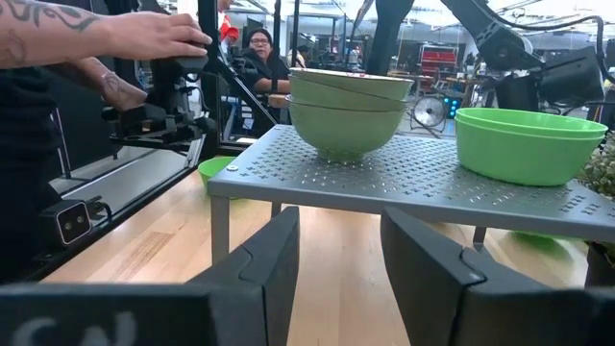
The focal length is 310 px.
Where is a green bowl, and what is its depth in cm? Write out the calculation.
Pixel: (522, 159)
Edges: (522, 183), (528, 134)
Size in the image = sqrt((528 - 522)**2 + (183 - 134)**2) = 49 px
Actual size ~ 4.5 cm
Depth = focal length * actual size / size in the image = 310 * 4.5 / 49 = 28.5 cm
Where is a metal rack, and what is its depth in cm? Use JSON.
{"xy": [410, 178], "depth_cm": 27.7}
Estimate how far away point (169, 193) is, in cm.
60.4
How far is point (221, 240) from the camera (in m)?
0.260
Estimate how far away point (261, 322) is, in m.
0.060
